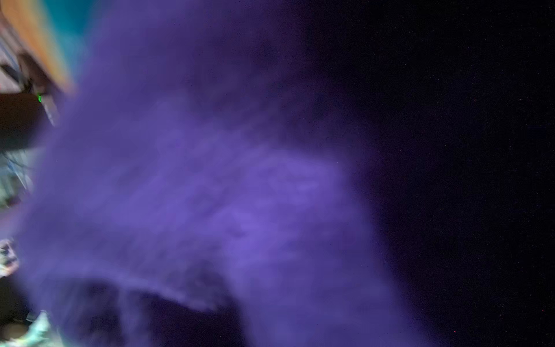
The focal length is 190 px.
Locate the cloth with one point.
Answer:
(225, 195)

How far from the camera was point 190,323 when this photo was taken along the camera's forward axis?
6.0 centimetres
